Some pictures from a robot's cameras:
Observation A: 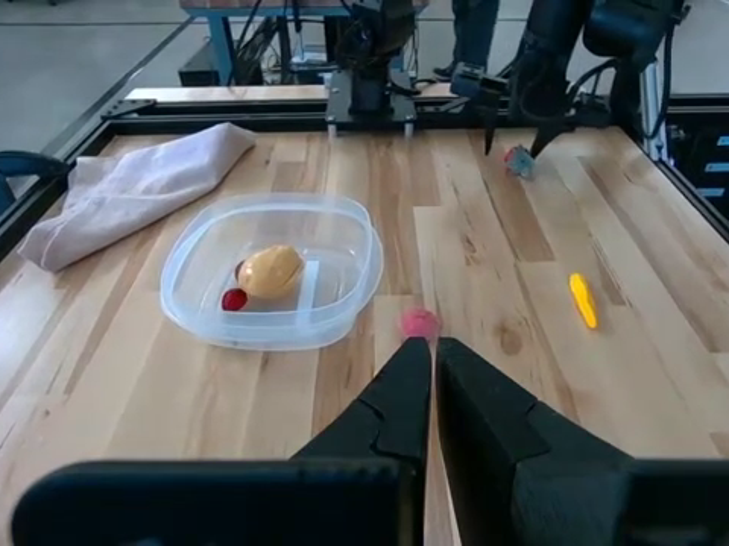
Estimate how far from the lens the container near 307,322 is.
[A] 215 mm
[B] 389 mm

B

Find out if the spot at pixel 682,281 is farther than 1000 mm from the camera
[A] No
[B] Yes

A

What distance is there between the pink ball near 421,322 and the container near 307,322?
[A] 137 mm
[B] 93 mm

B

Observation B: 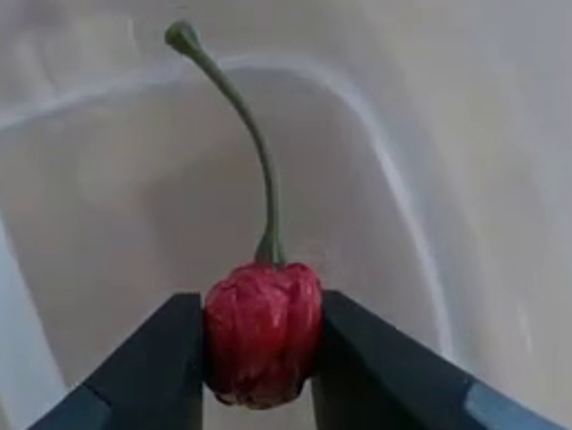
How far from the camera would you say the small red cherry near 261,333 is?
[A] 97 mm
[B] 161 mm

A

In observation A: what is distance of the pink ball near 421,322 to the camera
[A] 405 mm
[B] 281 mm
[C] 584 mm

A

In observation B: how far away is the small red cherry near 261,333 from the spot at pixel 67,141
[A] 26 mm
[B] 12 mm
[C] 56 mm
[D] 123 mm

C

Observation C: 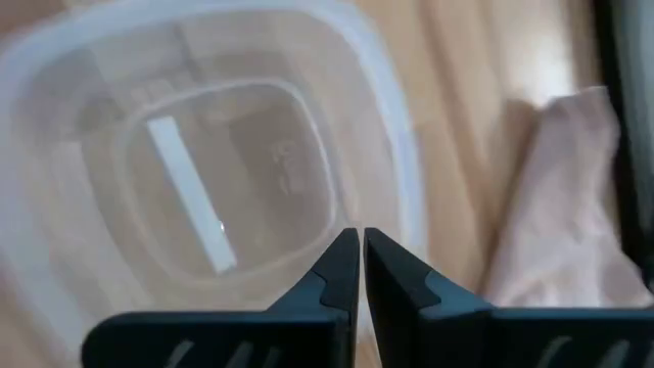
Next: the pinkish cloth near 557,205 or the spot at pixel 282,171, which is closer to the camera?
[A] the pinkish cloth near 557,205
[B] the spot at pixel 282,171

B

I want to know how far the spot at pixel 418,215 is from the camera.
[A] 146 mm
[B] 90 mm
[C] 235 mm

C

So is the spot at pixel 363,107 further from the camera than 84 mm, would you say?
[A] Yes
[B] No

A

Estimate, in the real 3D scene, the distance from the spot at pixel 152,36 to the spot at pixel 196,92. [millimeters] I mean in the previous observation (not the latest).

13 mm.

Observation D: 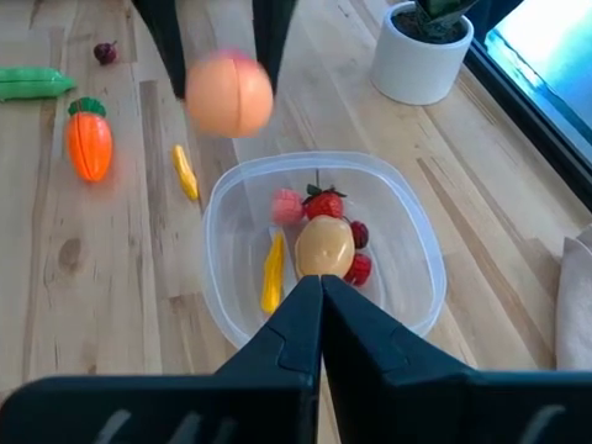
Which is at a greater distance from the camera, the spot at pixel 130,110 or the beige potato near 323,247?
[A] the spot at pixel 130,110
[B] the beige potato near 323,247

A

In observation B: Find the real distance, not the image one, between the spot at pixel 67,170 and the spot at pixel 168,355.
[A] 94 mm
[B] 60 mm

B

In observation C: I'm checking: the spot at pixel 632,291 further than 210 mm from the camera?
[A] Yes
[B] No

A

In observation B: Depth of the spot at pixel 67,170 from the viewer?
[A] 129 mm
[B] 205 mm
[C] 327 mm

A

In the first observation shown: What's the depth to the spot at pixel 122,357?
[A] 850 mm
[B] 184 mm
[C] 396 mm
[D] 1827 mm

C

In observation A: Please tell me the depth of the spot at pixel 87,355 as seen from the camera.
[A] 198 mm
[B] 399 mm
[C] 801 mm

B

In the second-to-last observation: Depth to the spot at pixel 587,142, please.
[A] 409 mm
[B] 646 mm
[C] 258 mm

C

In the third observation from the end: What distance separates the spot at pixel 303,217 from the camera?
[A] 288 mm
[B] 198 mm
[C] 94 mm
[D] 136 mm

D

